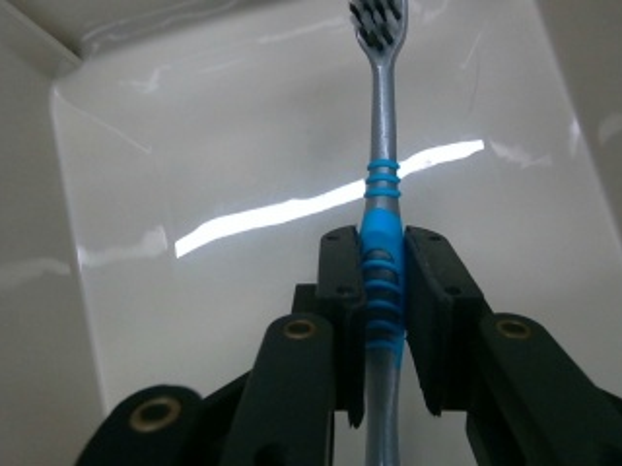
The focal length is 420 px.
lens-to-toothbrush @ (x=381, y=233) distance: 9.8 cm
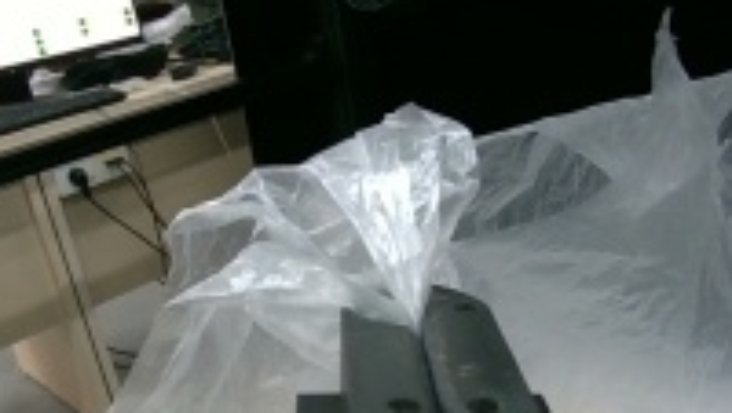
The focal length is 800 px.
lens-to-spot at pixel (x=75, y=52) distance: 183.5 cm
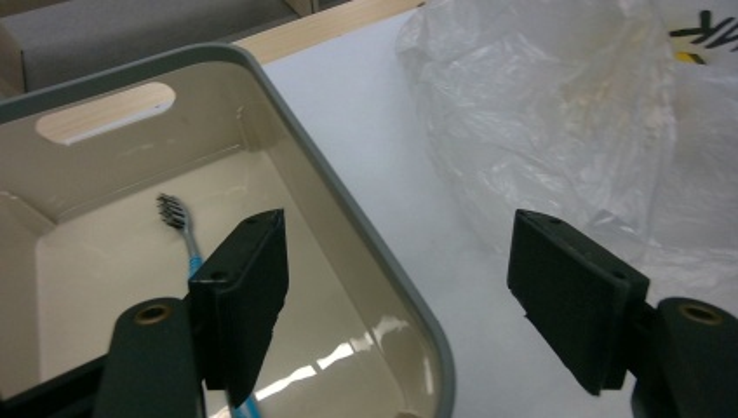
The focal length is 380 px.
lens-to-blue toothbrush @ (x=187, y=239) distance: 25.4 cm
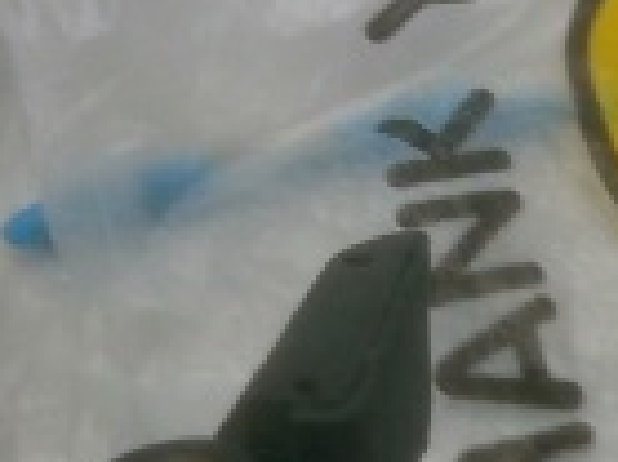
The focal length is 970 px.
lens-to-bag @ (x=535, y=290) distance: 20.6 cm
